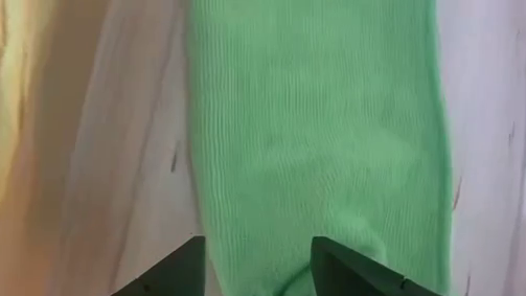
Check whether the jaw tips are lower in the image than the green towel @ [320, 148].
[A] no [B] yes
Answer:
B
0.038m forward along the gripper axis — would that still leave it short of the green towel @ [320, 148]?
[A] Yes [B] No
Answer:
A
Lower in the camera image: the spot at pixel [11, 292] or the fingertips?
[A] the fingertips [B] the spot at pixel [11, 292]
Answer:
B
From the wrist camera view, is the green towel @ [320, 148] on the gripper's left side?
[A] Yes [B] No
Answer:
B
